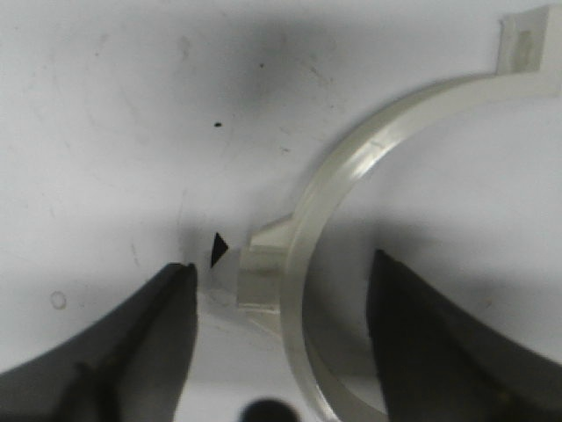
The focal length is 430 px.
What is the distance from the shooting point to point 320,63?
4.71 inches

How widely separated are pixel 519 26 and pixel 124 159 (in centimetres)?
11.2

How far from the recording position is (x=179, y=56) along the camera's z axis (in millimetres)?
119

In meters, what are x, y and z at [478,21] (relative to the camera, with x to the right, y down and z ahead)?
(0.054, -0.046, 0.119)

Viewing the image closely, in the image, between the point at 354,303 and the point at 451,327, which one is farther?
the point at 354,303

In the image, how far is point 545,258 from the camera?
0.433ft

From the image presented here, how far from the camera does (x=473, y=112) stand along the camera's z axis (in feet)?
0.404

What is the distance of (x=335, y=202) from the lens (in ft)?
0.363

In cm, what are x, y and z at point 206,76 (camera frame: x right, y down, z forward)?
(-2.1, -3.2, 12.0)

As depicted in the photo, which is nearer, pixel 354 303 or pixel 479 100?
pixel 479 100

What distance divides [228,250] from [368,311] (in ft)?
0.146

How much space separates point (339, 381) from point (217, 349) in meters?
0.041

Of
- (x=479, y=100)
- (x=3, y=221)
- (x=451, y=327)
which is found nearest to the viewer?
(x=451, y=327)

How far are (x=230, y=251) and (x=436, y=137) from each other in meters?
0.069

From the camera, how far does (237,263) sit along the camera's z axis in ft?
0.430

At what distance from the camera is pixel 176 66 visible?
119mm

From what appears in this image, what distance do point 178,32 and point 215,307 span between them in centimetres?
8.1

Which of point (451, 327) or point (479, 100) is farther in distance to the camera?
point (479, 100)

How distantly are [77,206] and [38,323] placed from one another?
40mm

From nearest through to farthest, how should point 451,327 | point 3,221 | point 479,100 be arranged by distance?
point 451,327 < point 479,100 < point 3,221

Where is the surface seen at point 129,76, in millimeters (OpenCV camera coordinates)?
(-42, -32, 119)

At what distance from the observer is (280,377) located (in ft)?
0.456

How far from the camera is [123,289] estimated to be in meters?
0.132
